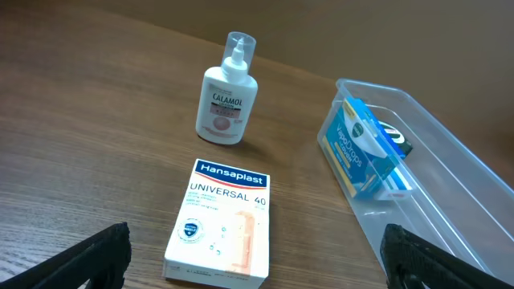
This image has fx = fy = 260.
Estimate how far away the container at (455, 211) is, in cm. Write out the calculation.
Physical size ~ 16.7 cm
Opposite edges: (370, 242), (462, 143)
Size in the image = sqrt((462 - 370)**2 + (242 - 143)**2) = 135 px
Depth = focal length * physical size / size in the image = 260 * 16.7 / 135 = 32.2 cm
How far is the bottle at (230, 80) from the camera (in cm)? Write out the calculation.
Physical size ~ 13.7 cm
Opposite edges: (218, 143), (240, 32)
Size in the image = sqrt((240 - 218)**2 + (143 - 32)**2) = 113 px
Depth = focal length * physical size / size in the image = 260 * 13.7 / 113 = 31.5 cm
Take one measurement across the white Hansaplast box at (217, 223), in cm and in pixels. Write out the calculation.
Physical size ~ 7.9 cm
Opposite edges: (178, 217), (268, 233)
Size in the image = sqrt((268 - 178)**2 + (233 - 217)**2) = 91 px
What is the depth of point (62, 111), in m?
0.32
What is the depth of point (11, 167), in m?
0.25
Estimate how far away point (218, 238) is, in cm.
21.4
